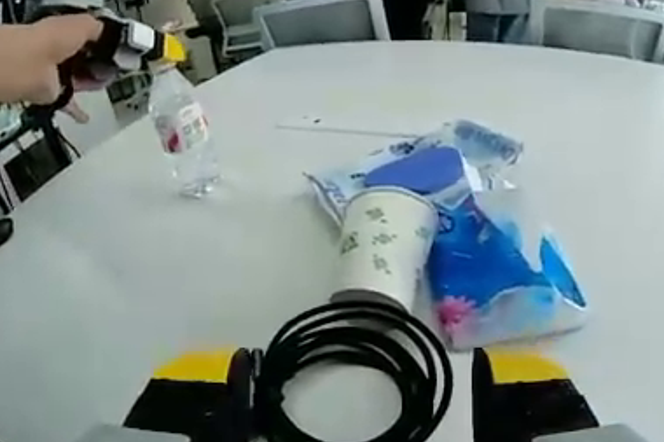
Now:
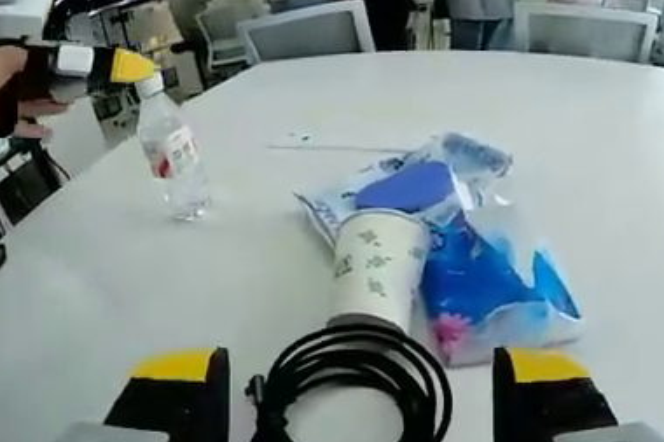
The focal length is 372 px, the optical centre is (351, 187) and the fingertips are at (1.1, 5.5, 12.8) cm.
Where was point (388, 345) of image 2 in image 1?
[391, 323]
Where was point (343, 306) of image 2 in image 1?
[347, 282]
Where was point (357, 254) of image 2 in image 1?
[363, 230]
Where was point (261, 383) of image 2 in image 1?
[259, 357]
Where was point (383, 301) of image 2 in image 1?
[388, 278]
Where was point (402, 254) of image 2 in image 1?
[409, 233]
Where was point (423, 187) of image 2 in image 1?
[434, 171]
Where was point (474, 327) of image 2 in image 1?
[478, 310]
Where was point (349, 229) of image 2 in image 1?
[357, 206]
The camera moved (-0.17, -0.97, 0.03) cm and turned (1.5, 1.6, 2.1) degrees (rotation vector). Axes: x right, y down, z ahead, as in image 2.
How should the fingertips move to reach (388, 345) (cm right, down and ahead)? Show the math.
In image 1: (391, 323)
Lens distortion: too large to triangulate
Depth by eye ≈ 21.3 cm
Right of the camera ≈ 2.3 cm
Down from the camera ≈ 9.7 cm
Offset = (right, down, depth) − fingertips = (2.3, 9.7, 21.3) − (1.1, 5.5, 12.8) = (1.2, 4.2, 8.5) cm
Would the fingertips close on that exact spot? no
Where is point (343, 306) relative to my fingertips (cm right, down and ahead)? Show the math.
In image 1: (347, 282)
Lens distortion: too large to triangulate
Depth by eye ≈ 22.0 cm
Right of the camera ≈ -0.5 cm
Down from the camera ≈ 7.3 cm
Offset = (right, down, depth) − fingertips = (-0.5, 7.3, 22.0) − (1.1, 5.5, 12.8) = (-1.6, 1.8, 9.2) cm
Would the fingertips close on that exact spot? no
